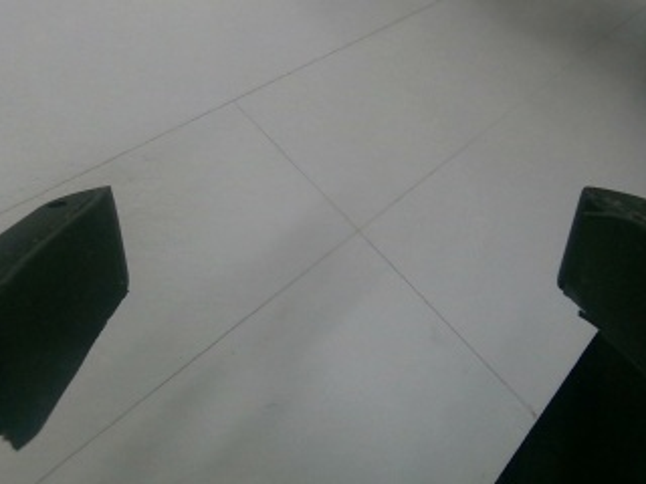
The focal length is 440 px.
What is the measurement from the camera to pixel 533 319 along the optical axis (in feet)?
0.67

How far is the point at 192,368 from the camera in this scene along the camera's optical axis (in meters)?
0.16

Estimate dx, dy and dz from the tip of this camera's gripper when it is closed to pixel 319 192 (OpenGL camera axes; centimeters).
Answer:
(-0.4, 1.9, -10.0)

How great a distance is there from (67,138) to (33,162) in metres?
0.02

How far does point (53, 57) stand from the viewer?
207mm

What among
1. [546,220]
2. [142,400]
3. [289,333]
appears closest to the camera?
[142,400]

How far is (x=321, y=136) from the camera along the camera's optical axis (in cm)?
22.3

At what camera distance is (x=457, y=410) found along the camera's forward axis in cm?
17.5

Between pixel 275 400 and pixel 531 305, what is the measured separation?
12.7 centimetres

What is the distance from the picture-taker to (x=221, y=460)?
14.8cm

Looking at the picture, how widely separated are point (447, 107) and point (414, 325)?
0.14 metres

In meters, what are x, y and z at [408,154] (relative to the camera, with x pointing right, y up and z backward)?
(0.045, 0.046, -0.231)

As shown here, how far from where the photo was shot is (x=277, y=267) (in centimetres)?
18.5

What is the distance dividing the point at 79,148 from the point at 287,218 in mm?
96

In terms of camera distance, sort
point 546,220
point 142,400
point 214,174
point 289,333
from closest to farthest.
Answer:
point 142,400 < point 289,333 < point 214,174 < point 546,220

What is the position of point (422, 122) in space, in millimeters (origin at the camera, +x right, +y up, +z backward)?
(55, 67, -244)

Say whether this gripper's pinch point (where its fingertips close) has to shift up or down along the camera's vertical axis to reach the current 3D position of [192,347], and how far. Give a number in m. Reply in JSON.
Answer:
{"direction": "down", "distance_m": 0.044}

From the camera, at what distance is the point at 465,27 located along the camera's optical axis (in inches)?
11.57

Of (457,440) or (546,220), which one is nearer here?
(457,440)

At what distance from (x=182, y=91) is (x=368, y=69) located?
0.11 meters

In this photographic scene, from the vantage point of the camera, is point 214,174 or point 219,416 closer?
point 219,416

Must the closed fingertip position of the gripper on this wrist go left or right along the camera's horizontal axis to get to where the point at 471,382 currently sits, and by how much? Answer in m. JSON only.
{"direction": "right", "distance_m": 0.059}

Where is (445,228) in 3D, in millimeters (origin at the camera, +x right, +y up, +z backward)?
(59, 6, -215)

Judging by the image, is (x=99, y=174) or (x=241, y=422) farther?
(x=99, y=174)

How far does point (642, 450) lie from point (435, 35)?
0.25 meters

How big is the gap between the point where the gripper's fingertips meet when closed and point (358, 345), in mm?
85

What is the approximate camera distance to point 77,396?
146mm
